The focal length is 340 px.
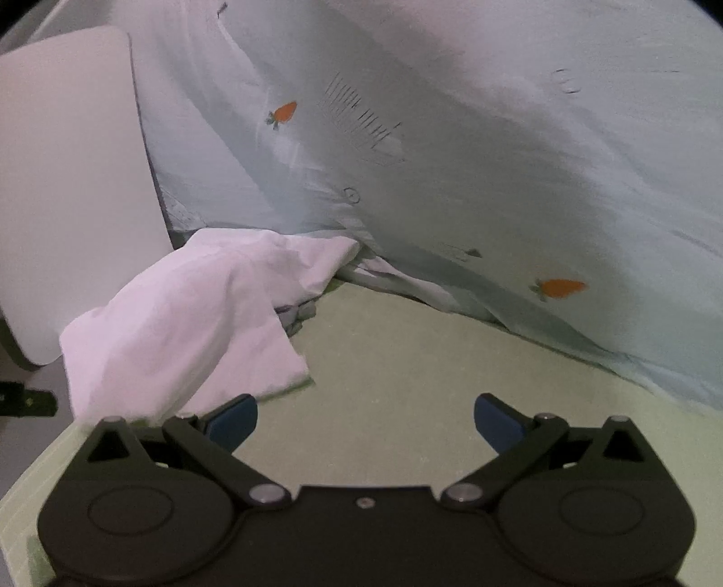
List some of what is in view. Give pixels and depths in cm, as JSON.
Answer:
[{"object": "pale green mat", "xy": [406, 361], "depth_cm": 40.9}]

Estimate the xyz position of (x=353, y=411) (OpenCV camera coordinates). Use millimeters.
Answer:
(-19, 107, 358)

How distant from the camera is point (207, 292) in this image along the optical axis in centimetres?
41.7

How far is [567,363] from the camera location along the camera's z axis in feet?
1.26

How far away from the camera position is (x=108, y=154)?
1.380ft

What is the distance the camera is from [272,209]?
551 mm

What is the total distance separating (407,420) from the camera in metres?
0.35

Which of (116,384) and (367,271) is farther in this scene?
(367,271)

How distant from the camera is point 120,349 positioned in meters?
0.36

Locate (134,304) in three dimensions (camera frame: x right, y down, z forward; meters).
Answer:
(-0.368, -0.014, 0.433)

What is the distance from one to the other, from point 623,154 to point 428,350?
321mm

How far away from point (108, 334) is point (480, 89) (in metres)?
0.58

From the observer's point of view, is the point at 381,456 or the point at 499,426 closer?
the point at 499,426

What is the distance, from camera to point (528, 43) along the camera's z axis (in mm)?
204

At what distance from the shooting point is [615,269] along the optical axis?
27.4cm

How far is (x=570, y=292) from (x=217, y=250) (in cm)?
51.7

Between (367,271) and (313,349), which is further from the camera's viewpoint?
(367,271)

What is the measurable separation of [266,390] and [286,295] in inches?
6.08
